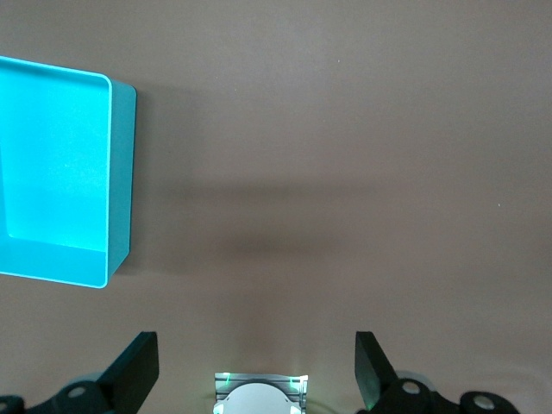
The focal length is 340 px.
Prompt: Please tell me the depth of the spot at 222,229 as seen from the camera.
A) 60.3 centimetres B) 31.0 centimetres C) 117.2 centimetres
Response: A) 60.3 centimetres

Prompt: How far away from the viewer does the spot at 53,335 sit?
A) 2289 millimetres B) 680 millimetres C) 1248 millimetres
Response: B) 680 millimetres

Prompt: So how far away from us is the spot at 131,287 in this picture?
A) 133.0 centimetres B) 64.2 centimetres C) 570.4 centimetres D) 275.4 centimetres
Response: B) 64.2 centimetres

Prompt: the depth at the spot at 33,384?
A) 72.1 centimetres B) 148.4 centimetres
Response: A) 72.1 centimetres

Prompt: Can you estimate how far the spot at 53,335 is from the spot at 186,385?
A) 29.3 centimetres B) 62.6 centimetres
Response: A) 29.3 centimetres

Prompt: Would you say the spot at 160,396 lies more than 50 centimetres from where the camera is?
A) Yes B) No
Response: A) Yes

